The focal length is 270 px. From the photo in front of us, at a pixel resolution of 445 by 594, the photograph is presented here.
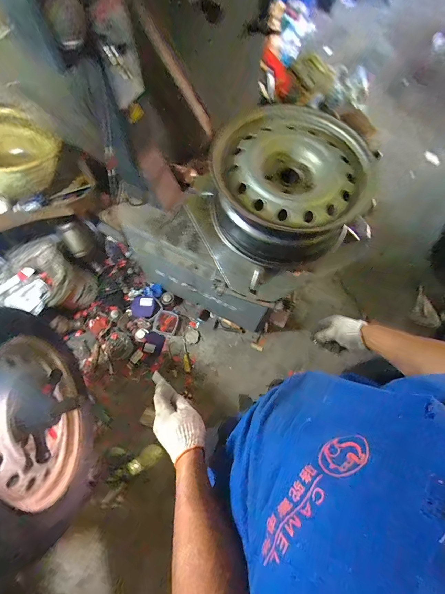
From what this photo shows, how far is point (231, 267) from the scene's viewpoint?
0.871 metres

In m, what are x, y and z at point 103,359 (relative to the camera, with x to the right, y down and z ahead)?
(-0.605, 0.315, 1.392)

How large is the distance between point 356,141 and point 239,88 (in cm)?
65.0

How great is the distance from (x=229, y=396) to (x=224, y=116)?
141.0 centimetres

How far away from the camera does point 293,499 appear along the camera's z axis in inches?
8.12

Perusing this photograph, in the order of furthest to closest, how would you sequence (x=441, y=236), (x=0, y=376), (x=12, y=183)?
(x=441, y=236), (x=12, y=183), (x=0, y=376)

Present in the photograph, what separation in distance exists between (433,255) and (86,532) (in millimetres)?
2217

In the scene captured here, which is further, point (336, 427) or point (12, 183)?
point (12, 183)

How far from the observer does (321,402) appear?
0.380 metres

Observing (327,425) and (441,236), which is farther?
(441,236)

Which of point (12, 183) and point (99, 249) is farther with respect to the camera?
point (99, 249)

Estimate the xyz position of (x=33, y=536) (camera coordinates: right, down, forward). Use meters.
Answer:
(-0.746, 0.942, 1.080)

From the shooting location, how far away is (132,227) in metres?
1.089

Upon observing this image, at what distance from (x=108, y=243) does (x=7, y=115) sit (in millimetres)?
664

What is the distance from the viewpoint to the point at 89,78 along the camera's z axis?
702 millimetres

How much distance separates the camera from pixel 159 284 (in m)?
1.485

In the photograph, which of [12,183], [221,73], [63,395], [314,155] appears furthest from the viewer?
[221,73]

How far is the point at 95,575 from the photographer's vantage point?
112.6cm

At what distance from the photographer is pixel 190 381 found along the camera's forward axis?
4.602 ft

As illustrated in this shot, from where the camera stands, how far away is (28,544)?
1.066m

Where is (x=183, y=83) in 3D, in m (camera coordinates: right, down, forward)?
(-0.144, -0.793, 1.021)

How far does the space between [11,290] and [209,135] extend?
3.587 ft

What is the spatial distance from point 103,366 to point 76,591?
86.6 centimetres
